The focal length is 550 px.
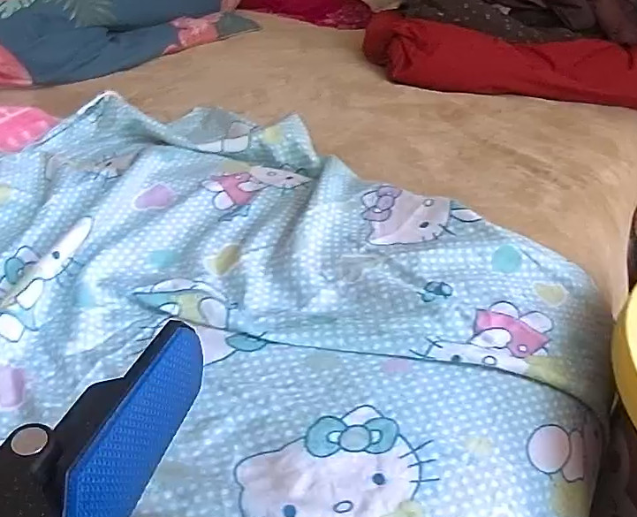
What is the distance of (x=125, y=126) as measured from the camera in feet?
1.757

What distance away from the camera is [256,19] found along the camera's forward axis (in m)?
1.216

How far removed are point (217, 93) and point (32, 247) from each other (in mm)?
455

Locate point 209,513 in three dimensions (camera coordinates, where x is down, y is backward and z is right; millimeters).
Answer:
(118, -228, -54)

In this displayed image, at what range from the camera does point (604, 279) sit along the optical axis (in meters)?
0.442

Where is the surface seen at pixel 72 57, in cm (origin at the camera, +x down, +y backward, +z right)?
(-30.7, -78.6, -41.6)

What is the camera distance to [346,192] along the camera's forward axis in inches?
18.16

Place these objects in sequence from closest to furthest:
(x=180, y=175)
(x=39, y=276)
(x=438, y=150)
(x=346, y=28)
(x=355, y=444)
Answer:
(x=355, y=444), (x=39, y=276), (x=180, y=175), (x=438, y=150), (x=346, y=28)

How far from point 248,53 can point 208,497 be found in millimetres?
863

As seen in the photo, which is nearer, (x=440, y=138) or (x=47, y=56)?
(x=440, y=138)

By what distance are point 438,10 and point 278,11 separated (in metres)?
0.594

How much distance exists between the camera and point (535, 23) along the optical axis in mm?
837

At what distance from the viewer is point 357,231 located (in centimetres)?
42.2

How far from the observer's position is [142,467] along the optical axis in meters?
0.092

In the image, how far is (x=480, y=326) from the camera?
33.3 centimetres

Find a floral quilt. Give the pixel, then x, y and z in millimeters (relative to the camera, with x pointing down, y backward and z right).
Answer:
(45, 7), at (-393, -765, -481)

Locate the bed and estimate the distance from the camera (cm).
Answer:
(472, 149), 60.9 cm

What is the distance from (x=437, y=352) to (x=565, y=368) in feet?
0.275

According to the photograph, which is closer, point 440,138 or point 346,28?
point 440,138

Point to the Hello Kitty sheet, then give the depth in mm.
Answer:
[259, 323], 344 mm
